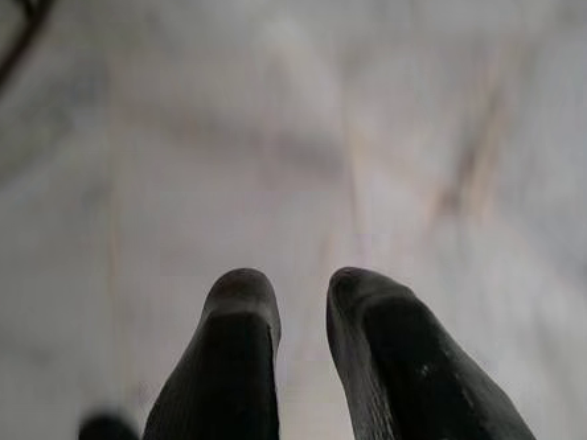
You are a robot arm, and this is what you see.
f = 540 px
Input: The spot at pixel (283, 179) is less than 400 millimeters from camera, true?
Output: Nope
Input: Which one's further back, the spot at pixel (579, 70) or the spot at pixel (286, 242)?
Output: The spot at pixel (579, 70)
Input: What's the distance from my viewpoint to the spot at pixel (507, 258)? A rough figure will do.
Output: Around 706 millimeters
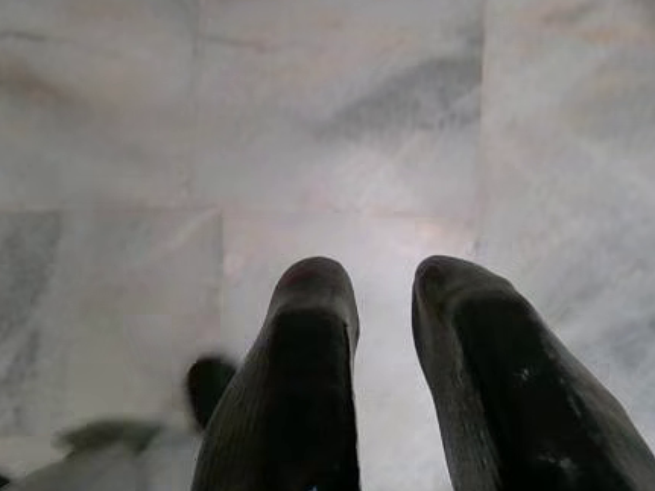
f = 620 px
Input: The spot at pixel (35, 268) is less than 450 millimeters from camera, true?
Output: Nope
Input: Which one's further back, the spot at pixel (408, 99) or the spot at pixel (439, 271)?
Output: The spot at pixel (408, 99)
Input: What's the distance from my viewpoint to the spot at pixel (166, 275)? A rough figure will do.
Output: Around 664 millimeters
